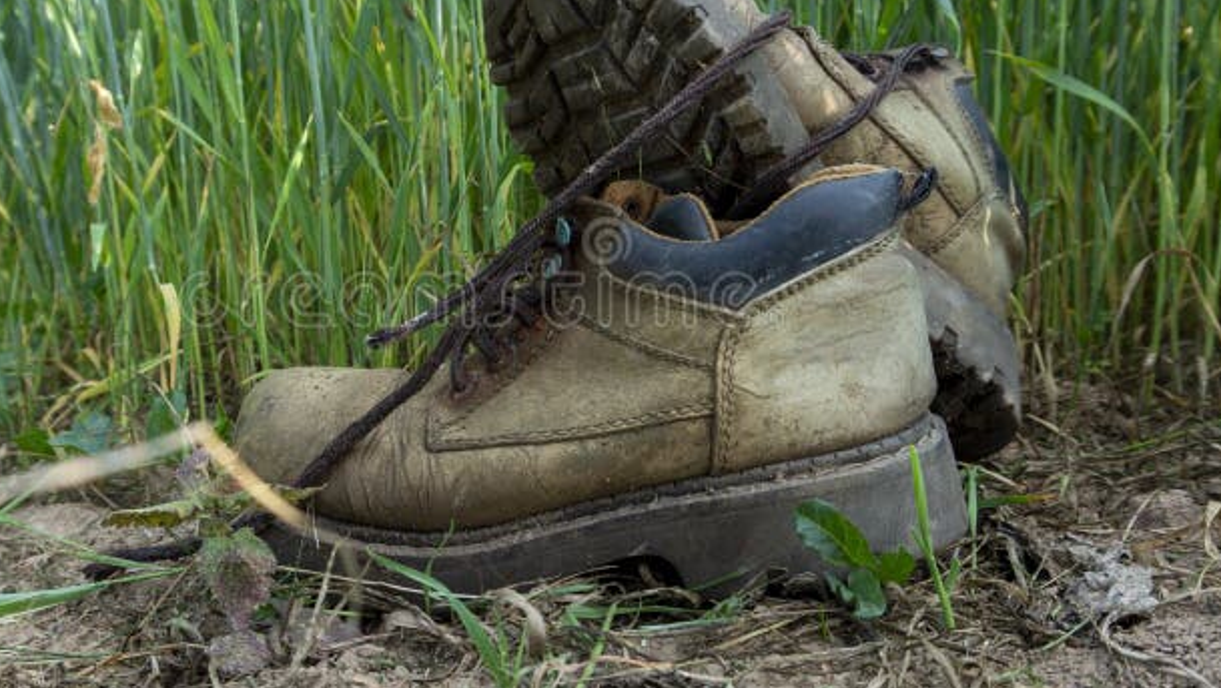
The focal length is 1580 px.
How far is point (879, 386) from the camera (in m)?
0.645
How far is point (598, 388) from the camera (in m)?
0.661
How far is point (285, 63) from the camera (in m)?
0.903
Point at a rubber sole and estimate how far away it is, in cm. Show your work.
Pixel: (678, 524)
Edges: (281, 560), (961, 494)
Size in pixels = √((961 − 281)² + (560 − 494)²) = 683 px
Physical size ≈ 28.0 cm
Distance from the camera = focal length × physical size / size in pixels = 1580 × 28.0 / 683 = 64.8 cm
